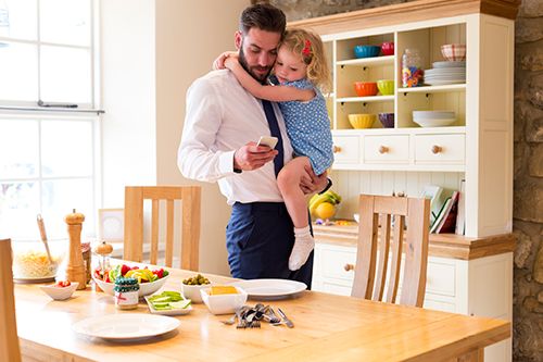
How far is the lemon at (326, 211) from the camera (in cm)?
463.3
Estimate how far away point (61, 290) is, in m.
2.236
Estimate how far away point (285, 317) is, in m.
1.976
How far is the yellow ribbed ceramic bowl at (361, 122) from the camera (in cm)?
450.4
